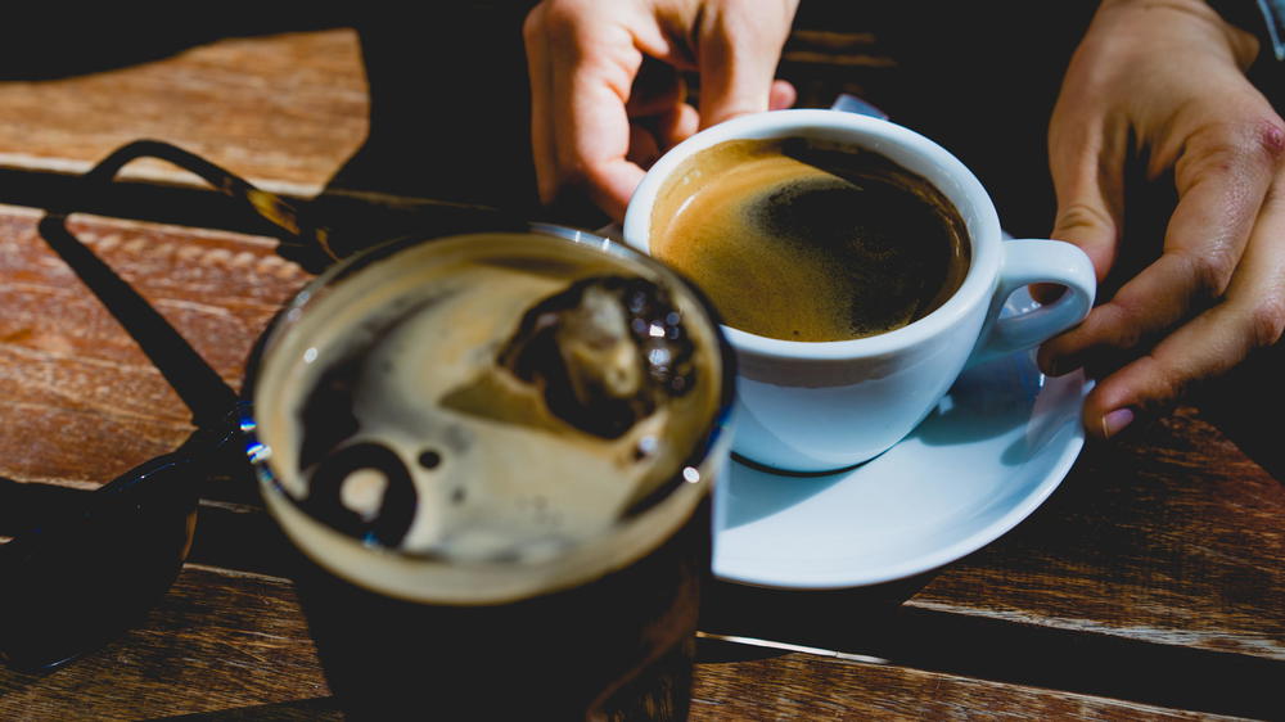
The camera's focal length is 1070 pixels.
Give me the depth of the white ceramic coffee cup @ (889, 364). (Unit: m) 0.237
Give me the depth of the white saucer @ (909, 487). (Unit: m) 0.271
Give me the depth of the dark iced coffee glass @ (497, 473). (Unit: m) 0.179
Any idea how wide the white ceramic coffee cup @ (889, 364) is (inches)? 3.3
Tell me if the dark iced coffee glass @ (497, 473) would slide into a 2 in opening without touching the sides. No.
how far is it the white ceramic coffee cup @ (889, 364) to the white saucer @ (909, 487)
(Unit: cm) 4.9
